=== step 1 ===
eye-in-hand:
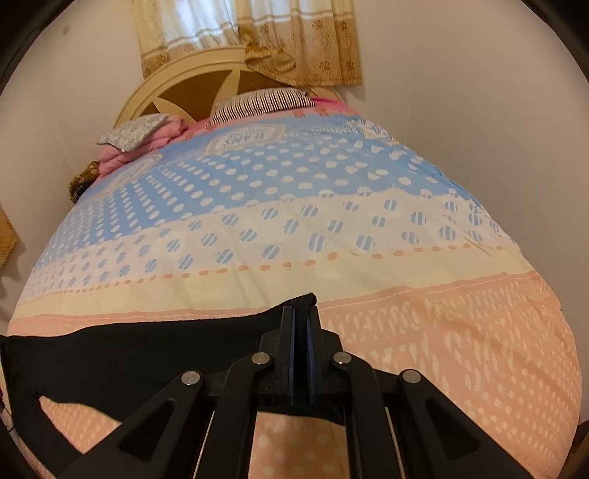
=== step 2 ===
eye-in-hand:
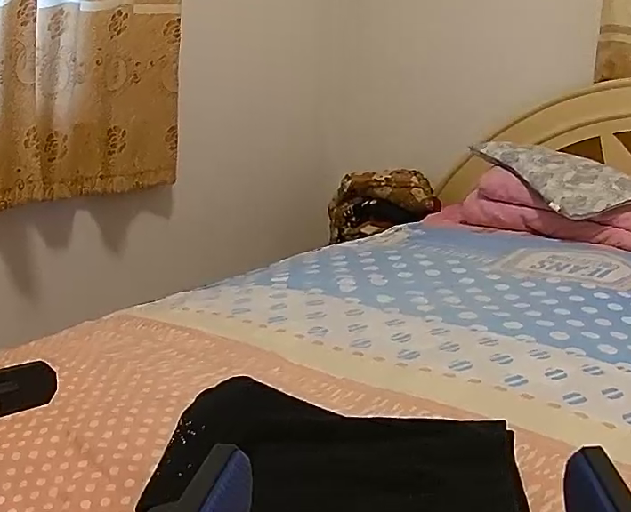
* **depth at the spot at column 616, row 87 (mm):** 1605
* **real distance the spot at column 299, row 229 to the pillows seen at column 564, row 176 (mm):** 1143
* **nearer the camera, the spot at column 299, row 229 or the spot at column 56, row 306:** spot at column 56, row 306
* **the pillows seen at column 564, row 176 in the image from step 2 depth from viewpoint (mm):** 1375
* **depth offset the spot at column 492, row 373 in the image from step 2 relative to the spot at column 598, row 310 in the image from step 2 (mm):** -215
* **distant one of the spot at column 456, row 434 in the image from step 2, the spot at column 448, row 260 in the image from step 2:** spot at column 448, row 260 in the image from step 2
